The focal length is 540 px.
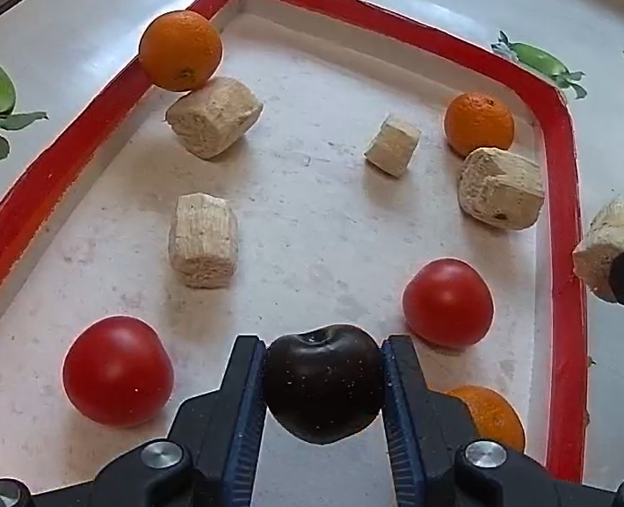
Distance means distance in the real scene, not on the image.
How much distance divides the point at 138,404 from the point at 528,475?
0.108 m

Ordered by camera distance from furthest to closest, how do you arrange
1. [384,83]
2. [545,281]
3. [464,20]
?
1. [464,20]
2. [384,83]
3. [545,281]

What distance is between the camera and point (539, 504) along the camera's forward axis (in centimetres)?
6.8

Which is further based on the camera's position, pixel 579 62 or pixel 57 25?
pixel 579 62

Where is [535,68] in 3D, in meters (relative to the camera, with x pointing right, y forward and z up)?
(0.164, 0.356, 0.133)

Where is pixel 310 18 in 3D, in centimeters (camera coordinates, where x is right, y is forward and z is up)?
(-0.1, 29.9, 13.8)

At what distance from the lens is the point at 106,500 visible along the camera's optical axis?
7.0 cm

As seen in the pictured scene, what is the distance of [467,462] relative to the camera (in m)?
0.080

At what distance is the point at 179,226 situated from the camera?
0.181 metres

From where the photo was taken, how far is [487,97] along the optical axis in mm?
252

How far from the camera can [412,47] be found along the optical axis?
0.296 m

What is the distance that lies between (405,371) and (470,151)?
6.86 inches

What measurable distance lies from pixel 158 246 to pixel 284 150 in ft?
0.252

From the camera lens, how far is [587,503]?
7.2 cm

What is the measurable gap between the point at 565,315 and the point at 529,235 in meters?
0.058

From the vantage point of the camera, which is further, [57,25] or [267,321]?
[57,25]

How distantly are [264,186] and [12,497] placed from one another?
0.571 ft

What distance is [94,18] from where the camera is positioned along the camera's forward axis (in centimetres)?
25.7

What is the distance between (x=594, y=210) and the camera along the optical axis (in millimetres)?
277

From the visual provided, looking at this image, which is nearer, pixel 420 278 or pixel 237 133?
pixel 420 278

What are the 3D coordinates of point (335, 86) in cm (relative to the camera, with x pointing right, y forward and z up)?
(1.2, 27.8, 8.9)

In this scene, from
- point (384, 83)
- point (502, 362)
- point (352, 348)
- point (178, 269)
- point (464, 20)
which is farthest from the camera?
point (464, 20)

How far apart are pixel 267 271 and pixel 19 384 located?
99 millimetres
